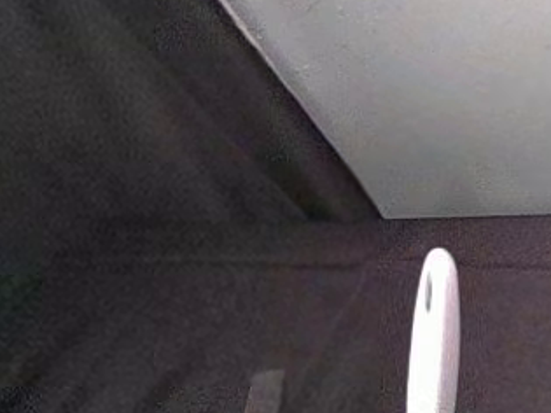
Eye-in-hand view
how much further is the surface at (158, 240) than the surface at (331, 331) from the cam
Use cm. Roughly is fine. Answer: 32
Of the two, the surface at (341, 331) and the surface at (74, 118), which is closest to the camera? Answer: surface at (341, 331)
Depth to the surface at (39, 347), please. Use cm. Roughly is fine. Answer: 77
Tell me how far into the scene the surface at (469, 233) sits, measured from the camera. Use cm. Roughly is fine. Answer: 44
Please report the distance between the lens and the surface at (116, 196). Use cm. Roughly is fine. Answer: 98
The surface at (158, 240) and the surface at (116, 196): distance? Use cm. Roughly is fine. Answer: 22
